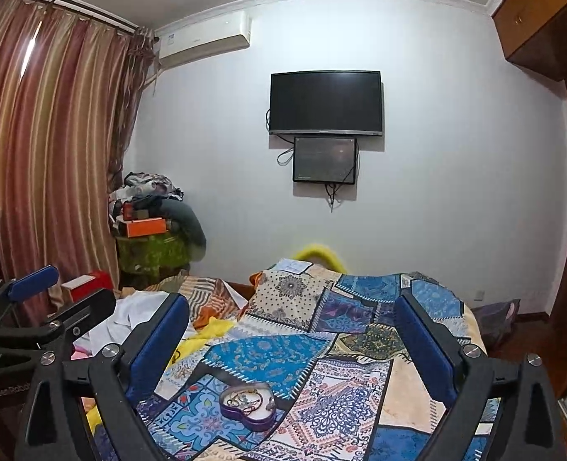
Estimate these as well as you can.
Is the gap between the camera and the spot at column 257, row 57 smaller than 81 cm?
No
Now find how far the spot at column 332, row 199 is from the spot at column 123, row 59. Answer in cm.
It comes to 221.6 cm.
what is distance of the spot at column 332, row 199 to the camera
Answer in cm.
Looks like 165.0 cm.
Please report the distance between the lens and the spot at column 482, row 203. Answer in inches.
About 52.7 in.
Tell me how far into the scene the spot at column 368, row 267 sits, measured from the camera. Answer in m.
Approximately 1.661 m.
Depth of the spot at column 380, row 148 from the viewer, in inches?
The camera is 58.9 in from the spot at column 380, row 148.
